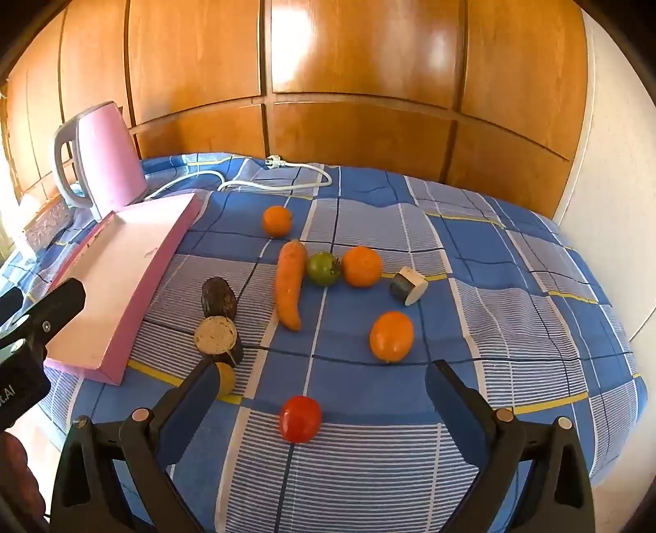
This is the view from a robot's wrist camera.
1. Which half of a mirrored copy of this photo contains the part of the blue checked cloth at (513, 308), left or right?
left
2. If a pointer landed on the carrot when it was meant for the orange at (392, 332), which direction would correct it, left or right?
right
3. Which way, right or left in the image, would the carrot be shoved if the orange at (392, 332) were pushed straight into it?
left
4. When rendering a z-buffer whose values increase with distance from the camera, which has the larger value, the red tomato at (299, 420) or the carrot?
the carrot
